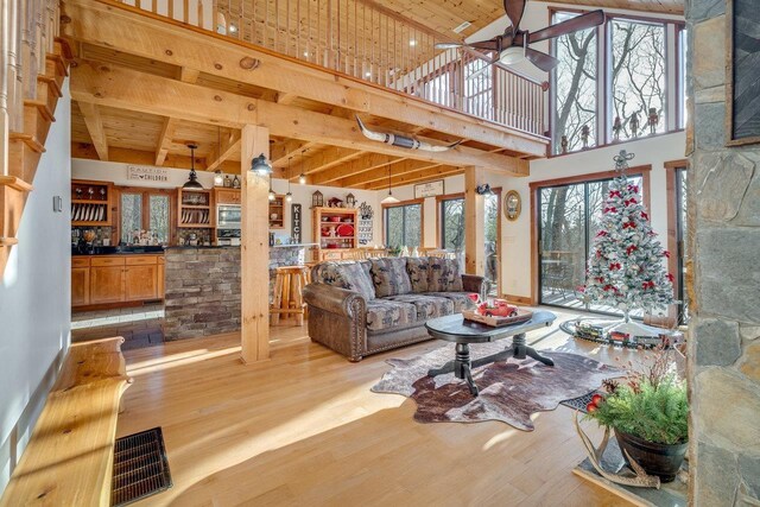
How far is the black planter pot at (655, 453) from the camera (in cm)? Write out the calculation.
Endpoints: (615, 434), (687, 447)
Real size ≈ 35.8 cm
Size in pixels = √((687 - 615)² + (447 - 434)²) = 73 px
Focal length ≈ 360 px
Depth = focal length × real size / size in pixels = 360 × 35.8 / 73 = 176.5 cm
